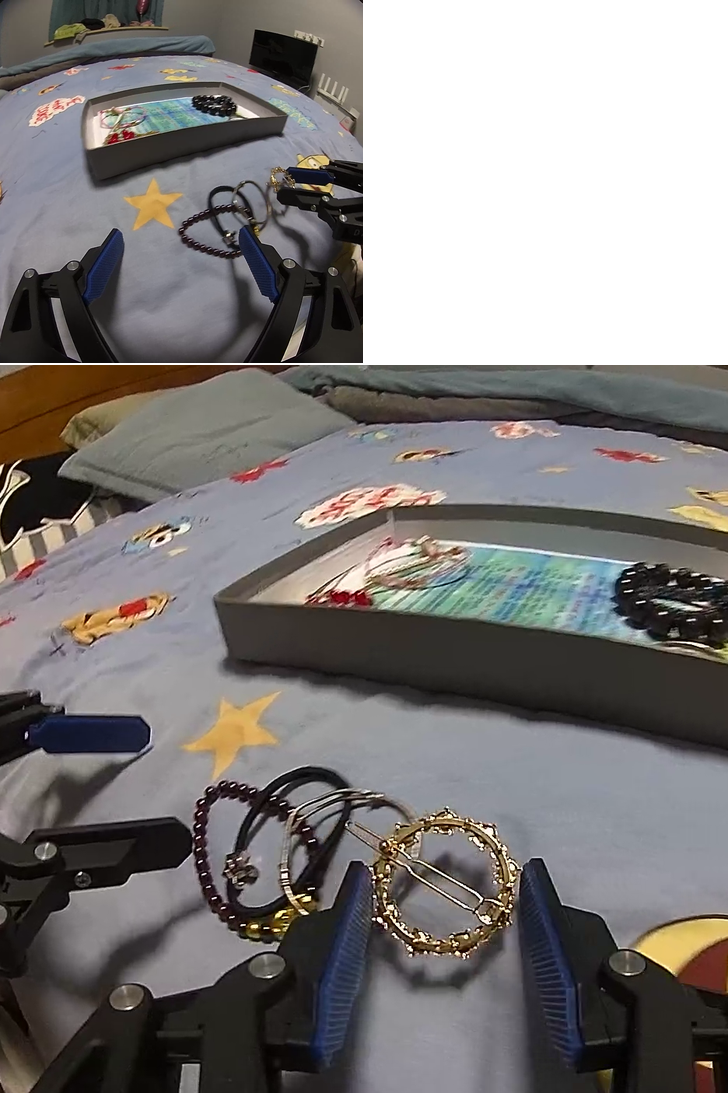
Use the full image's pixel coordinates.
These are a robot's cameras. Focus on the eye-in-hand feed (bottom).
true distance the point at <712, 1019> to the bed at <682, 810> ... 8.7cm.
proximity winner the point at <496, 1036> vs the bed at <682, 810> ... The point at <496, 1036>.
camera depth of the point at <156, 461> ... 79.5cm.
distance between the point at <480, 598> and the point at <409, 712> ... 11.0cm.
closest between the point at <480, 598> and the point at <409, 712> ... The point at <409, 712>.
the point at <712, 1019> vs the point at <235, 874> closest ... The point at <712, 1019>.
the point at <308, 576> observed depth ... 30.5cm.
